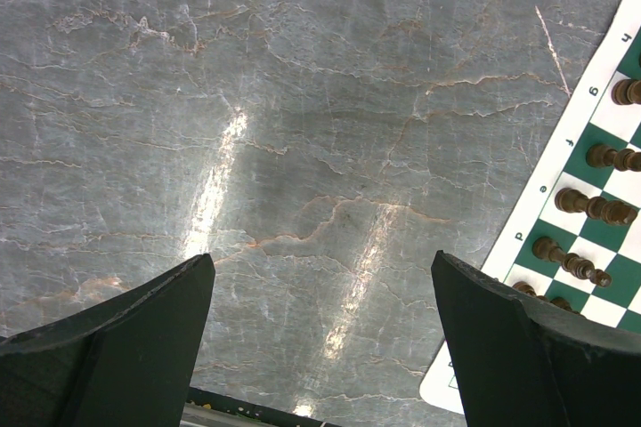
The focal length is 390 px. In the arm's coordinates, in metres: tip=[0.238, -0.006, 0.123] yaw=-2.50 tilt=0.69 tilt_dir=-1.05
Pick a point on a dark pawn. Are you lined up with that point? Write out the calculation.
Dark pawn: pixel (603, 156)
Spot straight below the gripper: (307, 209)
Offset right in the picture ≈ 0.201 m
Offset up in the picture ≈ 0.036 m
Picture right, in the arm's axes = (cos(yaw), sin(yaw)) = (cos(-2.50), sin(-2.50)) = (-0.801, -0.598)
Picture up, in the arm's axes = (-sin(yaw), cos(yaw)) = (0.598, -0.801)
Move = offset right × picture right + offset up × picture up = 0.201 × (-0.801, -0.598) + 0.036 × (0.598, -0.801) = (-0.139, -0.149) m
New position = tip + move = (0.238, -0.006) + (-0.139, -0.149) = (0.099, -0.155) m
Length of the move = √((-0.139)² + (-0.149)²) = 0.204 m
Lined up (within 0.02 m)? 0.204 ≥ 0.02, so no
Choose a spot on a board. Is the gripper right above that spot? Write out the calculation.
Board: pixel (639, 249)
Spot straight below the gripper: (307, 209)
Offset right in the picture ≈ 0.255 m
Offset up in the picture ≈ -0.037 m
Picture right, in the arm's axes = (cos(yaw), sin(yaw)) = (cos(-2.50), sin(-2.50)) = (-0.801, -0.598)
Picture up, in the arm's axes = (-sin(yaw), cos(yaw)) = (0.598, -0.801)
Move = offset right × picture right + offset up × picture up = 0.255 × (-0.801, -0.598) + (-0.037) × (0.598, -0.801) = (-0.226, -0.123) m
New position = tip + move = (0.238, -0.006) + (-0.226, -0.123) = (0.012, -0.129) m
Length of the move = √((-0.226)² + (-0.123)²) = 0.257 m
Lined up (within 0.02 m)? 0.257 ≥ 0.02, so no
